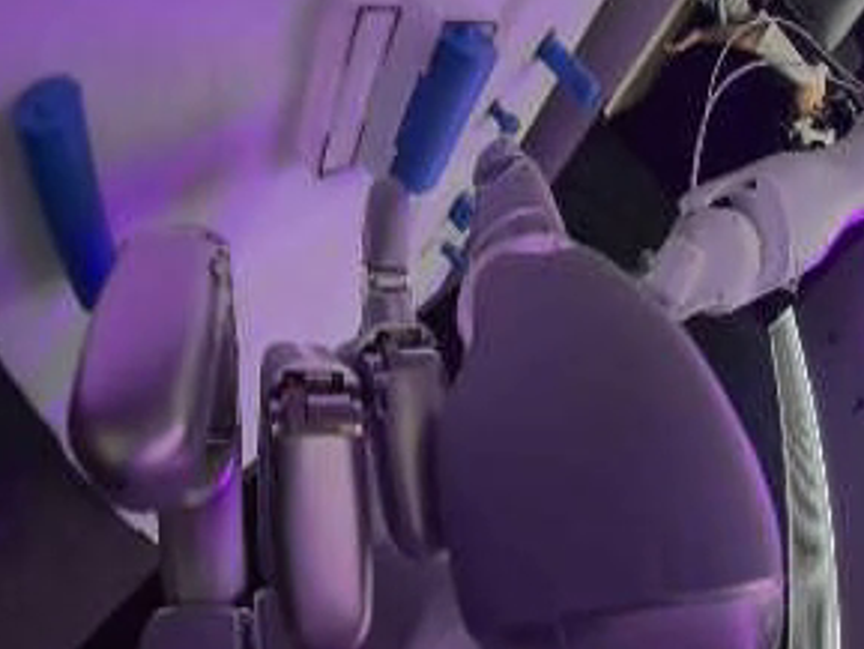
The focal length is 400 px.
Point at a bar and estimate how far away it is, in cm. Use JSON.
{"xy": [440, 106], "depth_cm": 14.2}
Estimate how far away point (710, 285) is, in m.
0.332
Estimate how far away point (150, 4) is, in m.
0.061
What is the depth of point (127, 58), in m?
0.064
